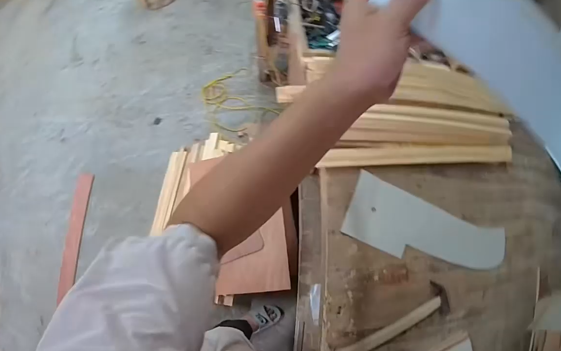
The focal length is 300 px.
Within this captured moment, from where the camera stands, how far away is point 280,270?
44.63 inches

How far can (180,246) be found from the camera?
261 mm

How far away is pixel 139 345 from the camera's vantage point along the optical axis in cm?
15.9

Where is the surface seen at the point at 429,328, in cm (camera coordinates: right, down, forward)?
(40.5, 37.2, 63.0)

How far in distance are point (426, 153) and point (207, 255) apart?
0.636 meters

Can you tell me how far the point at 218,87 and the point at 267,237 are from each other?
0.875 metres

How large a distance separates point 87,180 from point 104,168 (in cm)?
11.5

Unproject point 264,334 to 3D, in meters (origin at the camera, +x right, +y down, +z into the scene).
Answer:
(-0.041, 0.709, 1.216)

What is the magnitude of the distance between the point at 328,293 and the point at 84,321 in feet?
1.917

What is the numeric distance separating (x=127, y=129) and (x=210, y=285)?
1.486 meters

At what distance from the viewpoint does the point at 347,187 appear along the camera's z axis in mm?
736

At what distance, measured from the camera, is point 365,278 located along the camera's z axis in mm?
672

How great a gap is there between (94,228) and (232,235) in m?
1.369

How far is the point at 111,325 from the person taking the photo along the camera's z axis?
16.1 centimetres

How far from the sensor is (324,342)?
0.610m

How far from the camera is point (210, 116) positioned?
5.128 ft

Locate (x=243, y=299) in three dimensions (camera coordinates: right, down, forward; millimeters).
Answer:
(-144, 543, 1232)

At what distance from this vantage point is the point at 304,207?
1.151 m
